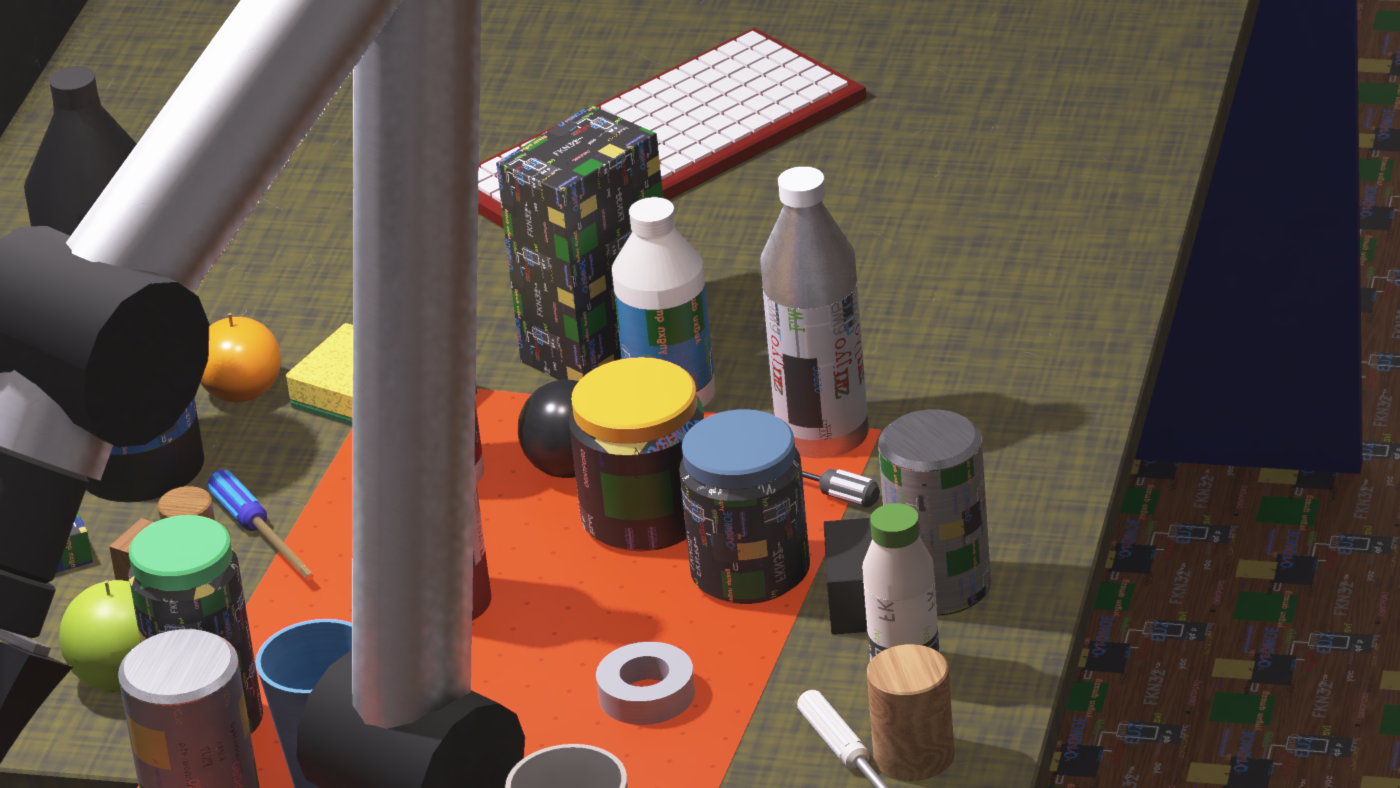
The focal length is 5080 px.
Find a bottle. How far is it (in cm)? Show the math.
Location: (813, 322)
Endpoints: (765, 316), (858, 308)
Span in pixels = sqrt((858 - 765)**2 + (316 - 308)**2) = 93 px
Real span ~ 6.3 cm
Depth = focal length * real span / span in pixels = 5080 * 6.3 / 93 = 344.1 cm
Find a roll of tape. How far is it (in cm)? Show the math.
Location: (646, 698)
Endpoints: (598, 688), (693, 678)
Span in pixels = sqrt((693 - 598)**2 + (688 - 678)**2) = 96 px
Real span ~ 6.1 cm
Depth = focal length * real span / span in pixels = 5080 * 6.1 / 96 = 322.8 cm
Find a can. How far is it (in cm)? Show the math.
Location: (187, 712)
Endpoints: (127, 724), (245, 704)
Span in pixels = sqrt((245 - 127)**2 + (724 - 704)**2) = 120 px
Real span ~ 7.3 cm
Depth = focal length * real span / span in pixels = 5080 * 7.3 / 120 = 309.0 cm
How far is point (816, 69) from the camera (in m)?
3.828
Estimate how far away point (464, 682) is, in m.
3.021
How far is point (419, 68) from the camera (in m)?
2.821
